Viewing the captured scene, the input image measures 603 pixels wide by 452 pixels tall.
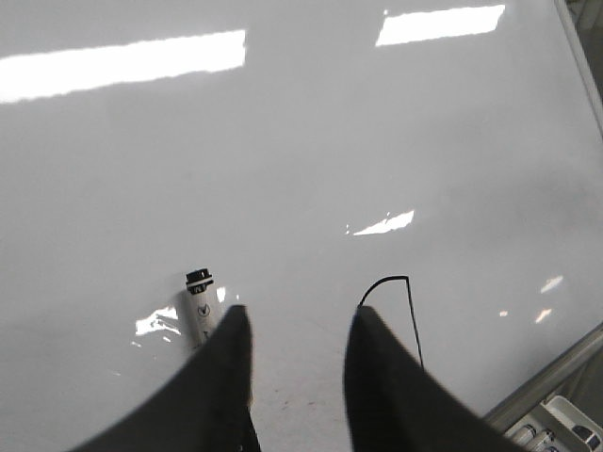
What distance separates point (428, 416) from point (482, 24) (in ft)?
1.460

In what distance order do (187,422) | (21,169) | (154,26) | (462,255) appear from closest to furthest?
(187,422) < (21,169) < (154,26) < (462,255)

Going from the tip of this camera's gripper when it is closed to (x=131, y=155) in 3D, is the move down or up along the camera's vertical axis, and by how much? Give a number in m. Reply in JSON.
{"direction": "up", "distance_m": 0.063}

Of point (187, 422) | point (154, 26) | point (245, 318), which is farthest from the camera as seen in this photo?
point (154, 26)

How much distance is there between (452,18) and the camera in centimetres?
41.9

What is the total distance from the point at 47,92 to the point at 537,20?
1.505 ft

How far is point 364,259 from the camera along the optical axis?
34.0cm

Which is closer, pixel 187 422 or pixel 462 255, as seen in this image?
pixel 187 422

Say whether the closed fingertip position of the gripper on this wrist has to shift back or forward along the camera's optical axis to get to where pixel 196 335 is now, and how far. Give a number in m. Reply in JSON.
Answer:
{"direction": "forward", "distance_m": 0.158}

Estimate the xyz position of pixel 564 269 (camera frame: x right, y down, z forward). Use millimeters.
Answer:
(249, 59, 444)

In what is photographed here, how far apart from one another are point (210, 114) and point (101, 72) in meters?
0.066

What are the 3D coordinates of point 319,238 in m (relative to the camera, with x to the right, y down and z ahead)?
(0.012, 0.022, 0.325)

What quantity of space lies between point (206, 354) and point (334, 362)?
0.244 m

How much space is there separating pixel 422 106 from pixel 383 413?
0.345 meters

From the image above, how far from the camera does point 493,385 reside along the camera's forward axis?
0.379 m

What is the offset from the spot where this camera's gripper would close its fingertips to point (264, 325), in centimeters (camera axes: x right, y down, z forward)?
(-2.4, 4.2, 17.9)

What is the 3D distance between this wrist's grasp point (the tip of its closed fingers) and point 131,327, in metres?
0.174

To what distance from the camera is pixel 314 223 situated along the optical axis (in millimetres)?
325

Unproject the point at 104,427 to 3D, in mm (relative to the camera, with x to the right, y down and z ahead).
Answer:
(-103, 115, 245)

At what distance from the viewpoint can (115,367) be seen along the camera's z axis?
25.1 centimetres

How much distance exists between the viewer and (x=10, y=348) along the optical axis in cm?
23.0

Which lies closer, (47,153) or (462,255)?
(47,153)

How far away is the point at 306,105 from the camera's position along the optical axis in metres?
0.336

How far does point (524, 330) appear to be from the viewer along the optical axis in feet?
1.329

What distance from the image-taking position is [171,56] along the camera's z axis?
0.956 ft

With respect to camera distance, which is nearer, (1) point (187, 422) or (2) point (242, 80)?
(1) point (187, 422)

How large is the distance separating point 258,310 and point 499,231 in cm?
23.6
